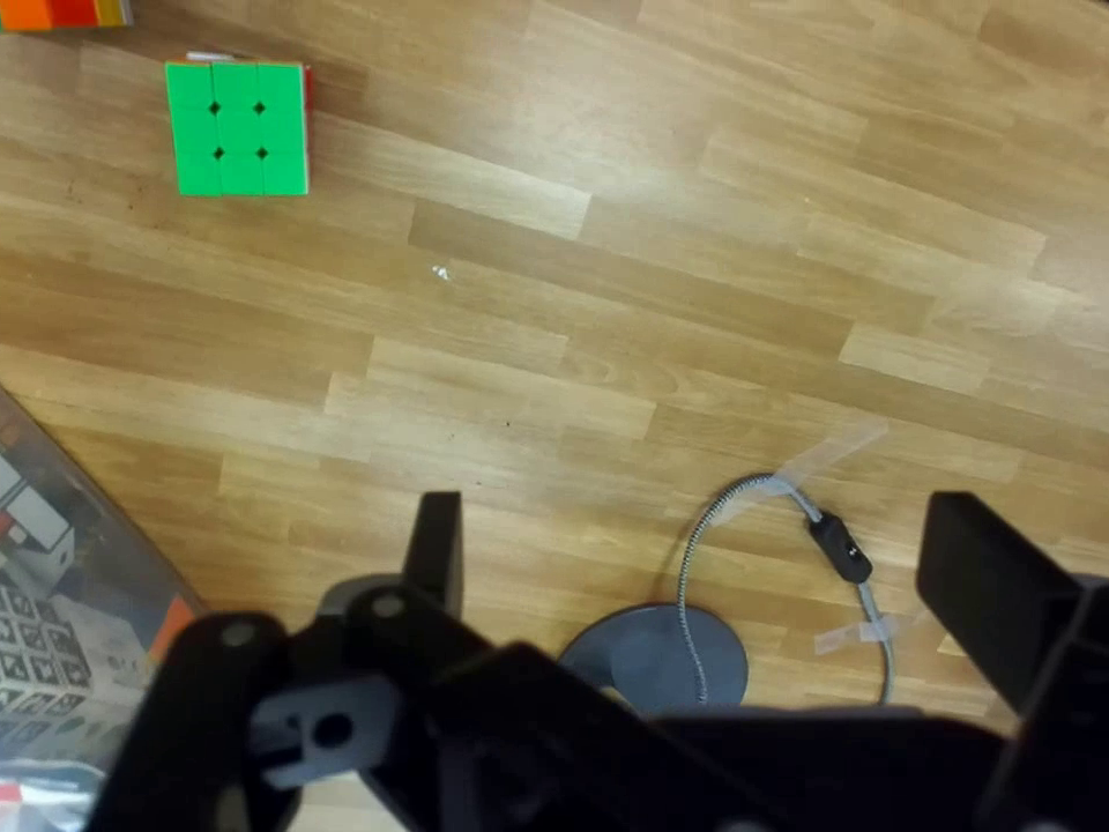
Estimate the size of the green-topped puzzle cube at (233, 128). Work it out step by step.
True size: about 5.8 cm
Opposite edges: (172, 129), (308, 127)
Size in pixels = sqrt((308 - 172)^2 + (129 - 127)^2) = 136 px
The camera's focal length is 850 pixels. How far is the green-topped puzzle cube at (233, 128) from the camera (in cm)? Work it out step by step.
Depth = focal length * true size / size in pixels = 850 * 5.8 / 136 = 36.2 cm
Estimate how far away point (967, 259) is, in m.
0.521
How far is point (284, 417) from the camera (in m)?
0.499
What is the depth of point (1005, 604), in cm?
13.2
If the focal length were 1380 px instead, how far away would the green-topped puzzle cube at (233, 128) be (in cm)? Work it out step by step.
Depth = focal length * true size / size in pixels = 1380 * 5.8 / 136 = 58.9 cm
